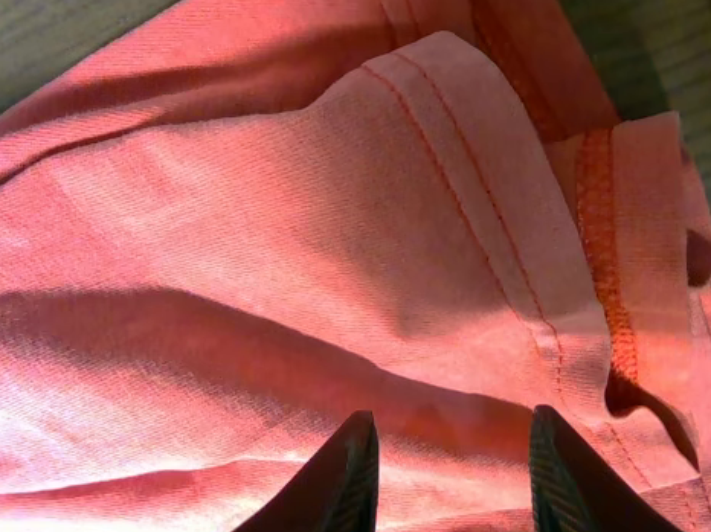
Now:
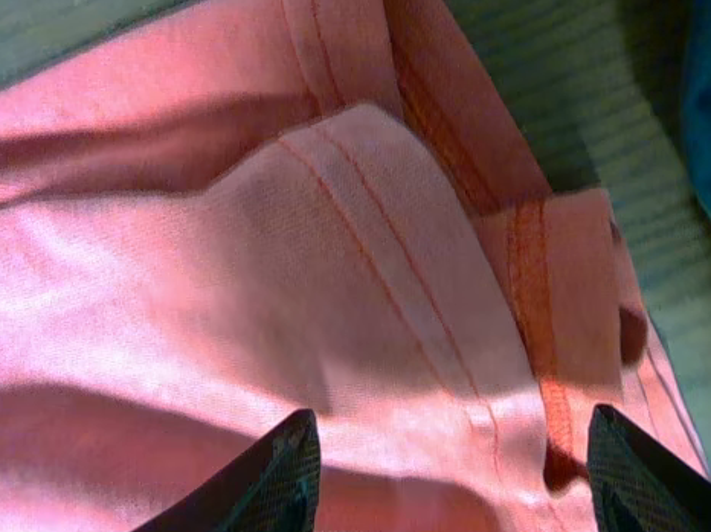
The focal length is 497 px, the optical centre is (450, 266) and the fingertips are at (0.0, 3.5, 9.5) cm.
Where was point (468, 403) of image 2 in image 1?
[534, 324]
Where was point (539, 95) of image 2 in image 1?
[610, 23]
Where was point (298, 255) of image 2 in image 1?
[377, 166]
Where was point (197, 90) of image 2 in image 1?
[288, 25]
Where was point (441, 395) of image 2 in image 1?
[508, 314]
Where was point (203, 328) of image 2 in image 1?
[292, 240]
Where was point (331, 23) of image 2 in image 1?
out of view
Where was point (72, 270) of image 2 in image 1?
[183, 187]
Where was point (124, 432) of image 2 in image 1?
[226, 337]
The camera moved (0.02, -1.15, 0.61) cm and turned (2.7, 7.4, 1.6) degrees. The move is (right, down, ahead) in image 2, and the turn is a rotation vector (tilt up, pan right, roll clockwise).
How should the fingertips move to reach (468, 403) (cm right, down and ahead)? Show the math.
Same point in image 1: (534, 324)
Lens distortion: small
Corrected for the turn = (534, 324) rotated by (-2.7, -7.4, -1.6) degrees = (471, 345)
Shift in y = 345 - 403 = -58 px
Pixels from centre = 345 - 266 = 79 px
Depth = (focal length · move down - pixels from centre · move ahead) / shift = (497 · (-1.15) - 79 · 0.61) / (-58) = (-571.55 - 48.19) / (-58) = -619.74 / (-58) = 10.7 cm
Right of the camera = (x - centre x) · depth / focal length = (468 - 450) · 10.7 / 497 = 0.4 cm
Down from the camera = (y - centre y) · depth / focal length = (403 - 266) · 10.7 / 497 = 2.9 cm
From the fingertips = (right, down, depth) - fingertips = (0.4, 2.9, 10.7) - (0.0, 3.5, 9.5) = (0.4, -0.6, 1.2) cm
Between the fingers? maybe
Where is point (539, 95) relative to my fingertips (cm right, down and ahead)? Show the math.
Same point in image 1: (610, 23)
Lens distortion: small
Corrected for the turn = (610, 23) rotated by (-2.7, -7.4, -1.6) degrees = (533, 55)
Shift in y = 55 - 95 = -40 px
Pixels from centre = 55 - 266 = -211 px
Depth = (focal length · move down - pixels from centre · move ahead) / shift = (497 · (-1.15) - (-211) · 0.61) / (-40) = (-571.55 - (-128.71)) / (-40) = -442.84 / (-40) = 11.1 cm
Right of the camera = (x - centre x) · depth / focal length = (539 - 450) · 11.1 / 497 = 2.0 cm
Down from the camera = (y - centre y) · depth / focal length = (95 - 266) · 11.1 / 497 = -3.8 cm
From the fingertips = (right, down, depth) - fingertips = (2.0, -3.8, 11.1) - (0.0, 3.5, 9.5) = (2.0, -7.3, 1.6) cm
Between the fingers? no
